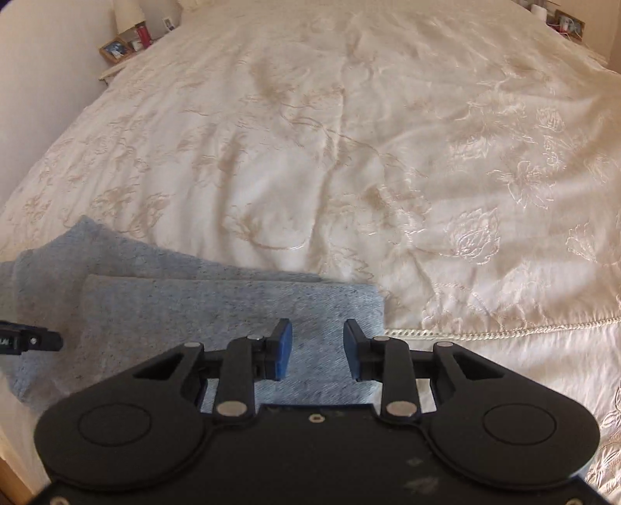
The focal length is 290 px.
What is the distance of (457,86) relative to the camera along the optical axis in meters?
0.344

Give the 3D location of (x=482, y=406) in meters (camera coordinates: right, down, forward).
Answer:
(0.037, 0.035, 0.051)

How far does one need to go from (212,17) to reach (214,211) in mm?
1281

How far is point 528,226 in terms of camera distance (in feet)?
0.701

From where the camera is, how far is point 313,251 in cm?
22.9

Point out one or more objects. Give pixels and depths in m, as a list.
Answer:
- bedside table (114,70): 1.174 m
- pants (155,310): 0.199 m
- cream embroidered bedspread (349,155): 0.285 m

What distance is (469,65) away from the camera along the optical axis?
386 millimetres

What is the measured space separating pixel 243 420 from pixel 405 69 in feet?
1.606

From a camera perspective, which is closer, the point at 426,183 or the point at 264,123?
the point at 426,183

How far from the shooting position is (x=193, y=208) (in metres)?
0.276

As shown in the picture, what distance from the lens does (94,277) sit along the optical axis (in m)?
0.217

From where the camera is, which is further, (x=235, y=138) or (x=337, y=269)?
(x=235, y=138)

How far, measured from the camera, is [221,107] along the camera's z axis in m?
0.381

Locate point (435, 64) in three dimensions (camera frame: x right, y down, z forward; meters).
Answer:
(0.202, -0.325, 0.388)

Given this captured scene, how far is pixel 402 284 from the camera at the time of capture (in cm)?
20.5

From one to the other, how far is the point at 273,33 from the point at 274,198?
635 mm

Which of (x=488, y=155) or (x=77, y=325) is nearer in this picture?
(x=77, y=325)

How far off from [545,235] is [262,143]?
315mm
